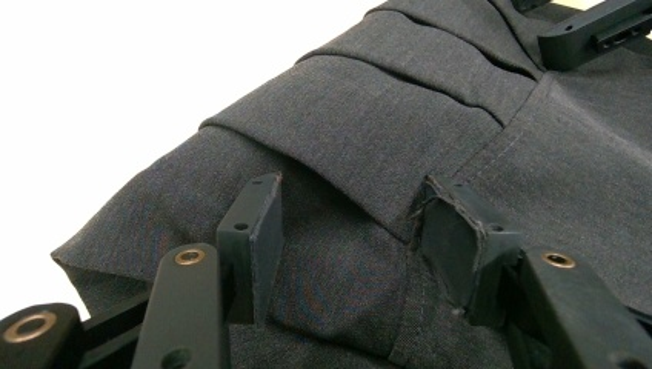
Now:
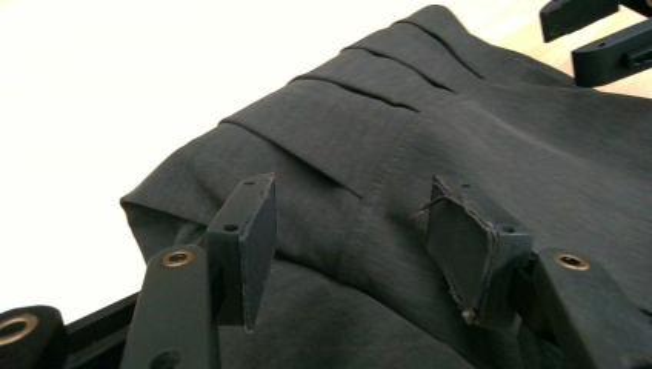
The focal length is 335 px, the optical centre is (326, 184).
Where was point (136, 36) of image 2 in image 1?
out of view
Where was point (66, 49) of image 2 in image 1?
out of view
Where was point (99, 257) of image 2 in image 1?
out of view
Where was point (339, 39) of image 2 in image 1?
out of view
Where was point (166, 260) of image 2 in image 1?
on the gripper
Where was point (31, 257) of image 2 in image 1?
out of view
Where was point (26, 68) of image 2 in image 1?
out of view
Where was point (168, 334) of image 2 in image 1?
on the gripper
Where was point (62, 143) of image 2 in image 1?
out of view
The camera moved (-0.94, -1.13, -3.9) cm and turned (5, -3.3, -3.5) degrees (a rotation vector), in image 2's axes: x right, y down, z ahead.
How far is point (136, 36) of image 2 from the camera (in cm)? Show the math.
Match in image 1: out of view, so can't triangulate
Depth ≈ 24.8 cm
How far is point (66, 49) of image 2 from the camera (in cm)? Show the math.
Match in image 1: out of view, so can't triangulate
Depth ≈ 23.1 cm
